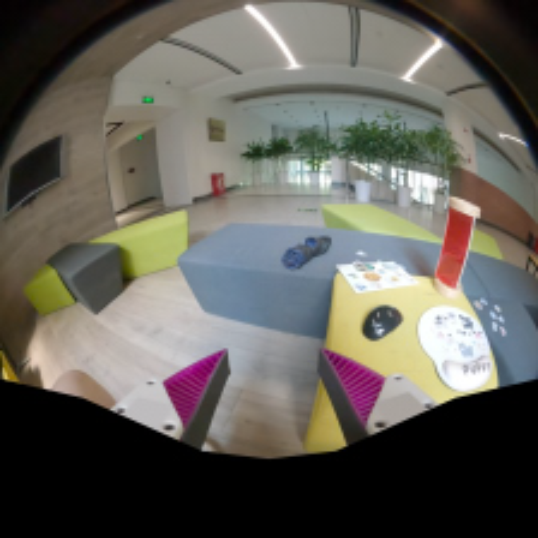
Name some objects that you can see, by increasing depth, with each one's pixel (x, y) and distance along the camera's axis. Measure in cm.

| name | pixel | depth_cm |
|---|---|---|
| yellow ottoman | [402, 351] | 29.8 |
| black computer mouse | [380, 323] | 33.8 |
| dark blue rolled cloth | [294, 258] | 67.0 |
| lime green bench | [354, 217] | 118.9 |
| yellow ottoman | [157, 243] | 141.0 |
| lime green bench | [157, 243] | 141.0 |
| potted green plant | [361, 142] | 297.6 |
| red fire extinguisher box | [217, 178] | 486.8 |
| potted green plant | [311, 142] | 514.5 |
| potted green plant | [277, 150] | 545.4 |
| potted green plant | [255, 152] | 563.7 |

